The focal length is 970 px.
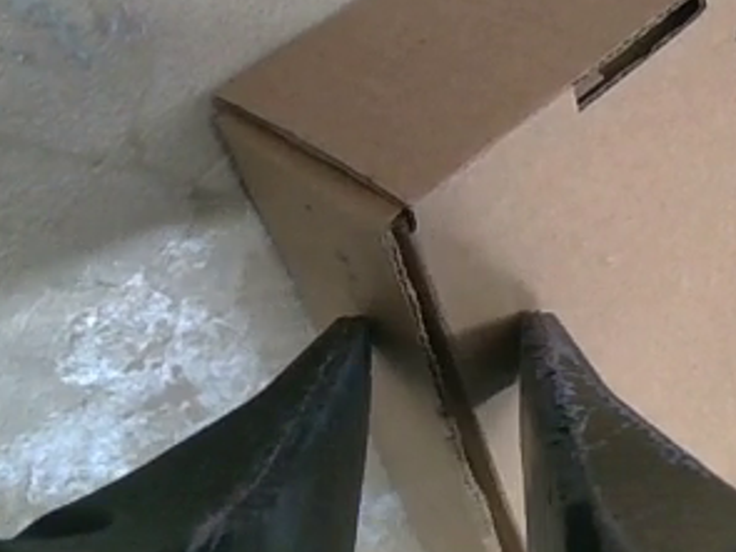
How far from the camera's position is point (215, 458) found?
0.305 feet

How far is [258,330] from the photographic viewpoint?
0.605 feet

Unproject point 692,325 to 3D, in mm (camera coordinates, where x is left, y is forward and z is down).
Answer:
(-61, 178, 10)

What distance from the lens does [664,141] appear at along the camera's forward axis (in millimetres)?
151

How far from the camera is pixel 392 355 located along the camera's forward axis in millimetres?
157

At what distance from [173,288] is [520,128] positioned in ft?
0.230

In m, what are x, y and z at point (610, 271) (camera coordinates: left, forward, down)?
(-0.039, 0.155, -0.001)

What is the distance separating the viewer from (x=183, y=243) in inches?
6.61

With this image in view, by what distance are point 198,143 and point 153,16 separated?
2.2 centimetres

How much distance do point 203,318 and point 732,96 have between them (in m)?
0.099

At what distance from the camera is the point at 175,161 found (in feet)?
0.527

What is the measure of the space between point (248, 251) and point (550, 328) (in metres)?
0.063

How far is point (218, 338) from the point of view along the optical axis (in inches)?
7.07

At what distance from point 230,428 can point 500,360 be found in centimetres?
5.7

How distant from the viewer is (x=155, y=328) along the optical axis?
0.563 ft

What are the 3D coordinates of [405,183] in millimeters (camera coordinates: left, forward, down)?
(-5, 127, -12)

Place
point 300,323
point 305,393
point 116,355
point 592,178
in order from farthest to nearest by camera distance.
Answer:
point 300,323
point 116,355
point 592,178
point 305,393

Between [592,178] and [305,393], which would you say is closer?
[305,393]

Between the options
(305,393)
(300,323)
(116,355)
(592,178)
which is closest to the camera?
(305,393)

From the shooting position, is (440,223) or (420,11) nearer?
(440,223)

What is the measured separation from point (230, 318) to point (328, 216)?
0.046 meters

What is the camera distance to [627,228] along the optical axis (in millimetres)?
154

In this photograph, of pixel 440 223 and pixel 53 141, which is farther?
pixel 53 141
